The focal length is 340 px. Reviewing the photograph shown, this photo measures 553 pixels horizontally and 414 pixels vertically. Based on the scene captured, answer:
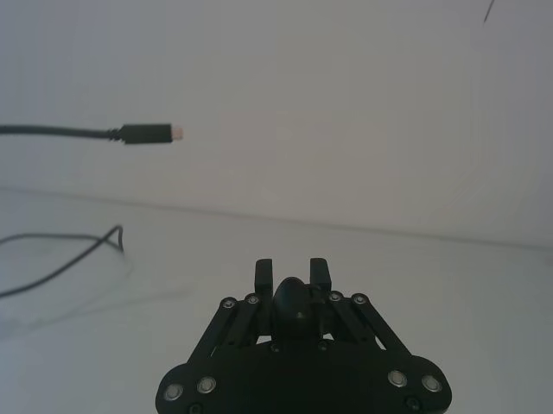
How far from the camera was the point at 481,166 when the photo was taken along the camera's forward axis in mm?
535

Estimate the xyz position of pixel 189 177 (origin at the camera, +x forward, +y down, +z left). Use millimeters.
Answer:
(657, -58, 171)

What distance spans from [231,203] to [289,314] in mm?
545

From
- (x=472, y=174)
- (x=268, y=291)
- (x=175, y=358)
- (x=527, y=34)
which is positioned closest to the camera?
(x=268, y=291)

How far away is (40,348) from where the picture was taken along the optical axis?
0.365 meters

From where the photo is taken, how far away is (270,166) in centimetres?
60.9

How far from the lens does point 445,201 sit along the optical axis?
57.3 cm

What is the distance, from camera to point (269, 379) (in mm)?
97

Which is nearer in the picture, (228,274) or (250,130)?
(228,274)

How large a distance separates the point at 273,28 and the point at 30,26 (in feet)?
1.477

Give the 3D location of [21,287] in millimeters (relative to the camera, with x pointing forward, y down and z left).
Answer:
(444, 107, 340)

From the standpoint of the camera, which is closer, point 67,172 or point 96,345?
point 96,345

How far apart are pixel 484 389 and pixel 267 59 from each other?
0.504m

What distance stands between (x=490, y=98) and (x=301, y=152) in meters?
0.293

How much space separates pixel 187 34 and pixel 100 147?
0.296 m

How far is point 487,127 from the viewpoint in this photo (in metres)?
0.508

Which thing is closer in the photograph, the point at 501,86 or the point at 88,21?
the point at 501,86

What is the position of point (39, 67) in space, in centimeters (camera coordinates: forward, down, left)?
(63.1, -26.2, 44.8)

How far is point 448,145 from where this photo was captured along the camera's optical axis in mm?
531

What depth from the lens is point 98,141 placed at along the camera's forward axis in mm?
667

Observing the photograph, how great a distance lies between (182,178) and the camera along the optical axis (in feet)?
2.171

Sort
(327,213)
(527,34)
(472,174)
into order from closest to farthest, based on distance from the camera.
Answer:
(527,34) < (472,174) < (327,213)
